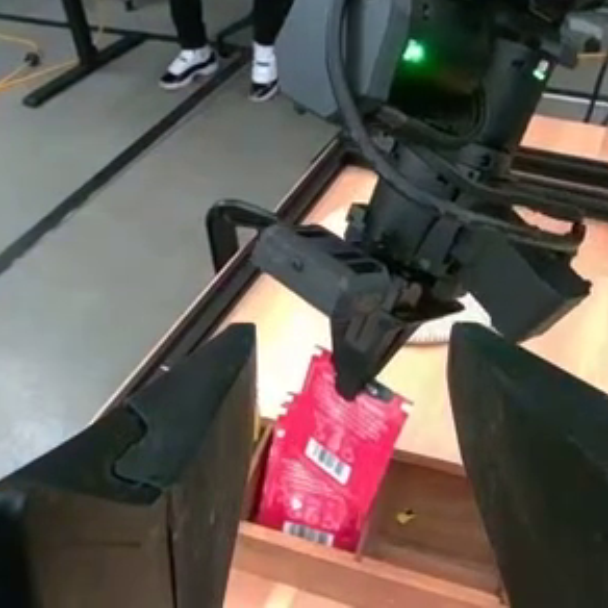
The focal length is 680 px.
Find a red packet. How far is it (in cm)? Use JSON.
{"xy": [334, 438], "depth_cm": 39.0}
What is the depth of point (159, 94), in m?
2.696
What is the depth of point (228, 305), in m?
0.586
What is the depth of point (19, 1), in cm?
364.7
